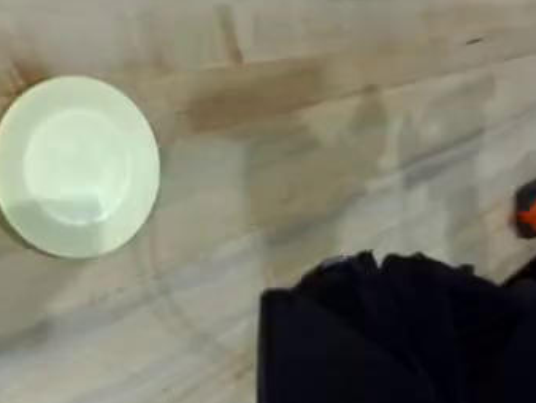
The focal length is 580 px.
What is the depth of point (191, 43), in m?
0.430
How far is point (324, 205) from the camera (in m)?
0.549
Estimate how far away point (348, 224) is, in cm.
57.6
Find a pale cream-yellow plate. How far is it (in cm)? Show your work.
Position in the image: (75, 167)
Edges: (73, 76), (73, 257)
Apparent size = 257 - 76 = 181 px
Actual size ≈ 11.5 cm
Depth = focal length * actual size / apparent size = 580 * 11.5 / 181 = 36.9 cm
